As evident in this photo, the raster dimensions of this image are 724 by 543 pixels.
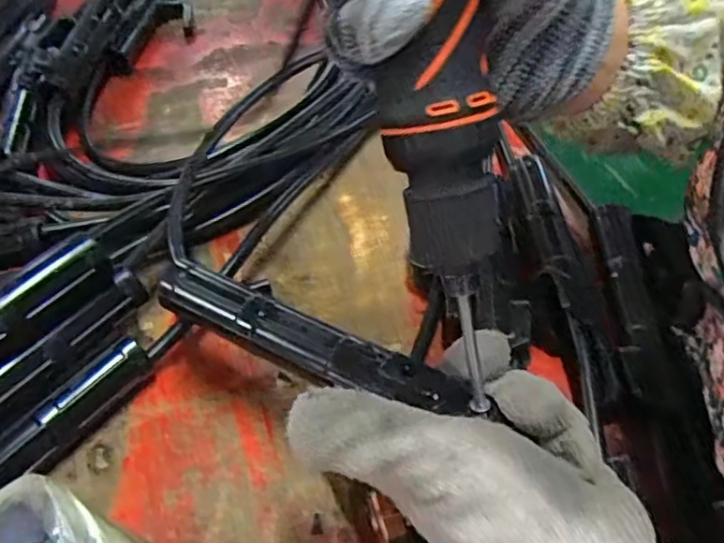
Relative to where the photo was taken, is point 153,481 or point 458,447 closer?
point 458,447

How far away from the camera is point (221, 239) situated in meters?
0.44

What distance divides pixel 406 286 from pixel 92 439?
20.4 cm

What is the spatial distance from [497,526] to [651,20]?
19.8 cm

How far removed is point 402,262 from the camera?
1.385 ft

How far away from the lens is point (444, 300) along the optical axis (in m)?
0.39

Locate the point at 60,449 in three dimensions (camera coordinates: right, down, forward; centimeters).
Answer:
(-15.6, 9.2, 32.7)

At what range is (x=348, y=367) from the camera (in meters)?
0.28

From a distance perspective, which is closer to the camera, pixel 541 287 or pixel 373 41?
pixel 373 41

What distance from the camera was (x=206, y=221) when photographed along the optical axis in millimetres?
432

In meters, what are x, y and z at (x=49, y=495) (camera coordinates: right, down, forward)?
(-0.123, 0.088, 0.249)

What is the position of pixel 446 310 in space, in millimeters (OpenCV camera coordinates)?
(51, 23, 382)

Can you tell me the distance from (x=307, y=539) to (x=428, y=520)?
0.09 m

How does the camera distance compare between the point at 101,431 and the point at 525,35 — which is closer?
the point at 525,35

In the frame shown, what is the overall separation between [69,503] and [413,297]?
226mm

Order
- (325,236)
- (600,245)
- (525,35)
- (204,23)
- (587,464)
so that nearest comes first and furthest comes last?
(525,35) < (587,464) < (600,245) < (325,236) < (204,23)

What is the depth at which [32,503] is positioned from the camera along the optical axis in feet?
0.81

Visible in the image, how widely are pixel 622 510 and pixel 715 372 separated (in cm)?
7.9

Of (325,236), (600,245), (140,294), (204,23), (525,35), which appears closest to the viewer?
(525,35)

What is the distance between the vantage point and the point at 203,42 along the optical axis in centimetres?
66.1

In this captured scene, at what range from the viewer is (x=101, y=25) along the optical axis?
0.58 m

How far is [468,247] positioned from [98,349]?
0.23m

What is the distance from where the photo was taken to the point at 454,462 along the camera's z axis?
22.3 centimetres
